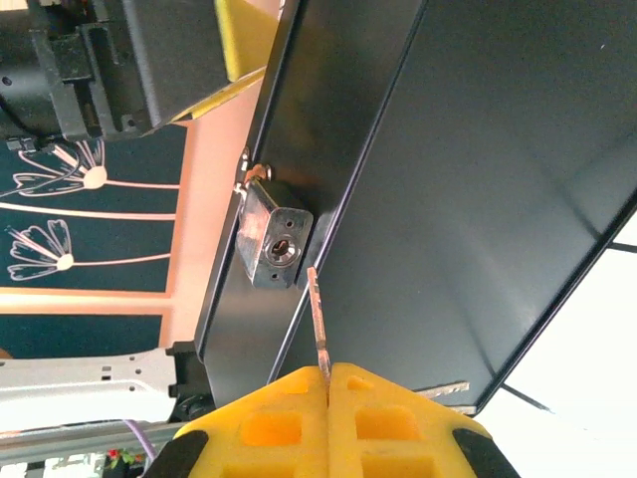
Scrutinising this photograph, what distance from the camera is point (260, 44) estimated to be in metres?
0.165

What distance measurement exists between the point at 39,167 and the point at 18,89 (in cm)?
52.5

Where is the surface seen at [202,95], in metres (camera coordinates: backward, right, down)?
(-0.159, -0.047, -0.060)

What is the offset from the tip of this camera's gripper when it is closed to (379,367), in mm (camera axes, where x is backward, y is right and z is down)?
(-87, 26, 23)

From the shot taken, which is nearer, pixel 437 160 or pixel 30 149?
pixel 437 160

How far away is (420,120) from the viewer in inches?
4.57

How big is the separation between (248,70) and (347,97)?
0.215 feet

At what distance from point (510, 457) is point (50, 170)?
69.9 centimetres

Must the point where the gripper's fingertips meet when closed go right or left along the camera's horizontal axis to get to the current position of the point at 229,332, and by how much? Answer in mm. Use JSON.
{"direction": "left", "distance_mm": 44}

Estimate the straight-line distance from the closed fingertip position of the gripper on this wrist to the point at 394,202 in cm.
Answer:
6.3

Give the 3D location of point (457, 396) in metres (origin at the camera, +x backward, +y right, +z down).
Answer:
(-0.249, 0.089, 0.098)

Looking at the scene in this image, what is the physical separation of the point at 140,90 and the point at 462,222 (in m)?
0.137

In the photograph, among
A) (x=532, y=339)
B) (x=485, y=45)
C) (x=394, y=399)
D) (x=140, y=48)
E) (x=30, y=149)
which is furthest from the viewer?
(x=532, y=339)

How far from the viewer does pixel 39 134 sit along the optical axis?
0.193m

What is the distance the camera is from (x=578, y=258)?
21.5 cm

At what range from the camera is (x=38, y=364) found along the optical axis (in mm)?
367

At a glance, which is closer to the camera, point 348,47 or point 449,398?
point 348,47

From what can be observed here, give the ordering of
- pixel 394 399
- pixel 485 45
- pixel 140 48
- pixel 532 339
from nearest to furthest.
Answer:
pixel 394 399 → pixel 485 45 → pixel 140 48 → pixel 532 339

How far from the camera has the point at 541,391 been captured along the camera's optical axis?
23.0 cm

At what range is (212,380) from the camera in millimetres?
207

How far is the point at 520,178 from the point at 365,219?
0.073 meters

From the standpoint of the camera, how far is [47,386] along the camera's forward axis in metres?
0.355

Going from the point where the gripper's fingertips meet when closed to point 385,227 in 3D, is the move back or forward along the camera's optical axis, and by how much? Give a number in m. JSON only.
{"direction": "forward", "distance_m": 0.039}

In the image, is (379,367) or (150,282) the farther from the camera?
(150,282)

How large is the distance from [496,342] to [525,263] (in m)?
0.058

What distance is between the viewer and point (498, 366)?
0.248m

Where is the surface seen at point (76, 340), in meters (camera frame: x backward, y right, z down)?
(-0.677, -0.421, 0.168)
